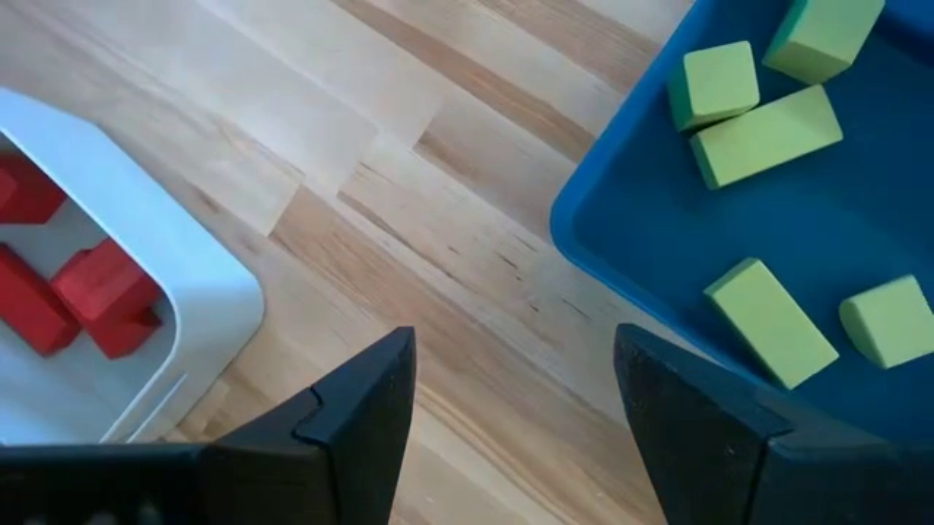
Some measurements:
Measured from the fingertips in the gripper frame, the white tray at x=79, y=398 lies 0.256 m left, 0.123 m down and 0.144 m forward.
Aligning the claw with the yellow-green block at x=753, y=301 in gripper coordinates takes 0.126 m right and 0.042 m down.
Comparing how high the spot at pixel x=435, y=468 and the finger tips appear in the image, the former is lower.
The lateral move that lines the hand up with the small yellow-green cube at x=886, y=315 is 0.184 m right.
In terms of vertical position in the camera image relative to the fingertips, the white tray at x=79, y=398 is further down.
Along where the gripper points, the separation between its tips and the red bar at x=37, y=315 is 0.151 m.
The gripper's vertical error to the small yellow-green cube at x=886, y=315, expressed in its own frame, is 0.045 m down.
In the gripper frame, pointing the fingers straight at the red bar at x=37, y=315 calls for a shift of 0.270 m left and 0.070 m down.
